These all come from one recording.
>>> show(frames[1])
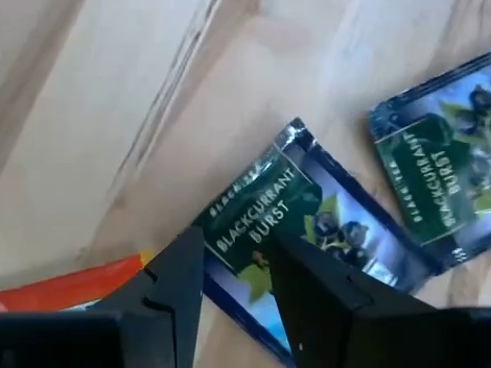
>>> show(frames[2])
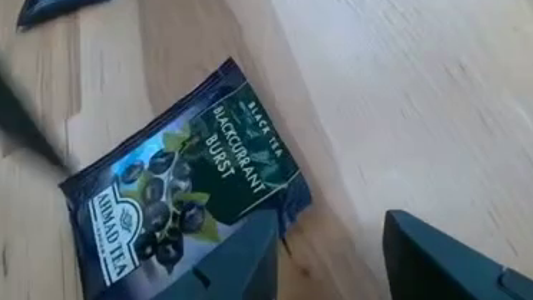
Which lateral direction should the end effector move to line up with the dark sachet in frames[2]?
left
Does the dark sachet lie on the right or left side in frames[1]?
right
